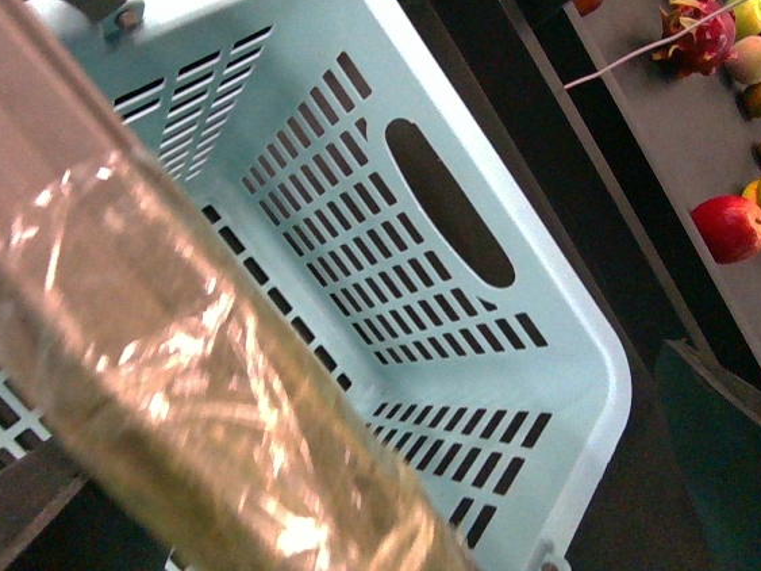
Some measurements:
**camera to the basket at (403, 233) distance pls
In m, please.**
From the viewpoint of this photo, the basket at (403, 233) is 0.319 metres away.

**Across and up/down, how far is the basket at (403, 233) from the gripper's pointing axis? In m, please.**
The alignment correction needed for the basket at (403, 233) in the gripper frame is 0.002 metres to the left and 0.082 metres down.

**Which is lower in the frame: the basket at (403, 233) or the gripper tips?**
In the frame, the gripper tips appear lower than the basket at (403, 233).

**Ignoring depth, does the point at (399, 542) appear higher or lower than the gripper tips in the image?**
In the image, the point at (399, 542) appears lower than the gripper tips.

